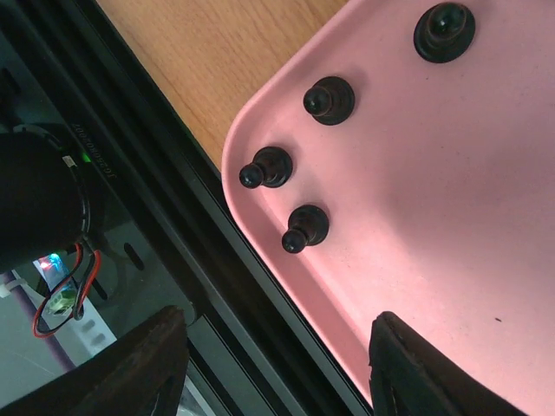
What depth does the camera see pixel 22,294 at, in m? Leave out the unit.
0.223
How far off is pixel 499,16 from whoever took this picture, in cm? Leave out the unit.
9.2
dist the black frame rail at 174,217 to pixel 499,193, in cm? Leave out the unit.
13.6
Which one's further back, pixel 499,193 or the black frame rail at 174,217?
black frame rail at 174,217
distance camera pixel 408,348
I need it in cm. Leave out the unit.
6.9
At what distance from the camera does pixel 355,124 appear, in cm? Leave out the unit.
11.5
